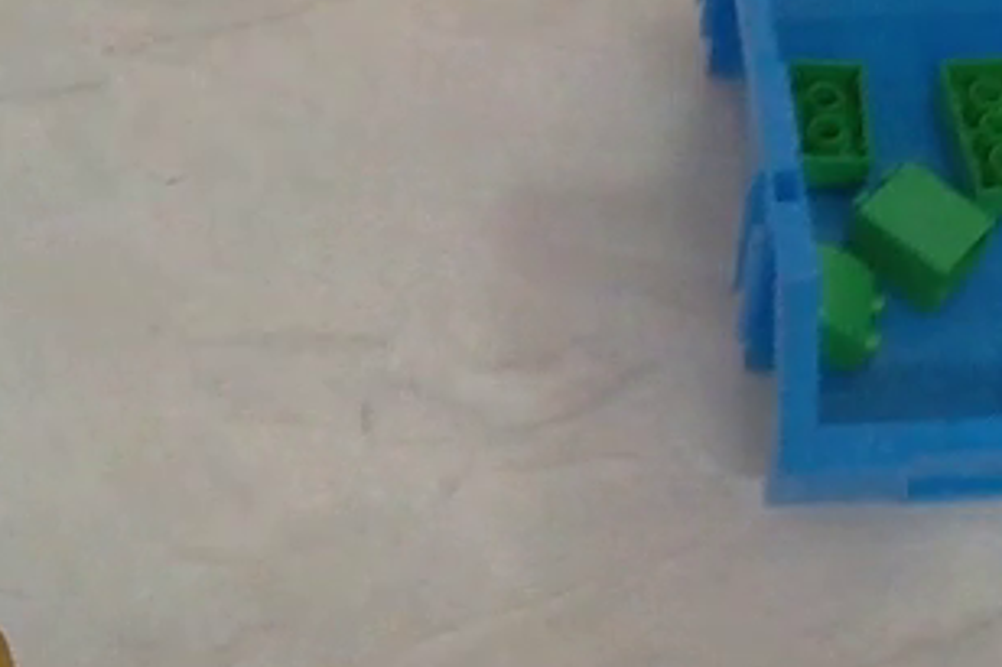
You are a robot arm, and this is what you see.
Q: If the goal is to get the small green plastic lego brick located at (915, 226) nearer the photo's vertical midline, should I tap its right or left side?
A: right
Q: To set a sponge in the opposite half of the image from the small green plastic lego brick located at (915, 226), should the robot put it in the right or left half?
A: left
